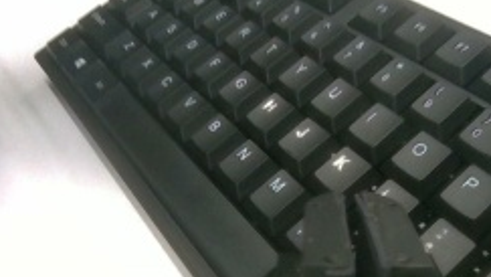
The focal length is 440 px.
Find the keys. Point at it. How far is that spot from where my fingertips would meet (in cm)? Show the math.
Where the fingertips would meet: pixel (345, 223), depth ≈ 11.2 cm
Keys: pixel (342, 168), depth ≈ 13.5 cm
Ahead = object depth - fingertip depth = 13.5 - 11.2 = 2.3 cm
Right of the fingertips ≈ 0.1 cm
Down from the fingertips ≈ -1.5 cm
Straight-line distance = sqrt(ahead^2 + right^2 + down^2) = sqrt(2.3^2 + 0.1^2 + (-1.5)^2) = 2.7 cm
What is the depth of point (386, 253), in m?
0.076
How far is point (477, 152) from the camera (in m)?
0.127
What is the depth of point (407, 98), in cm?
14.5
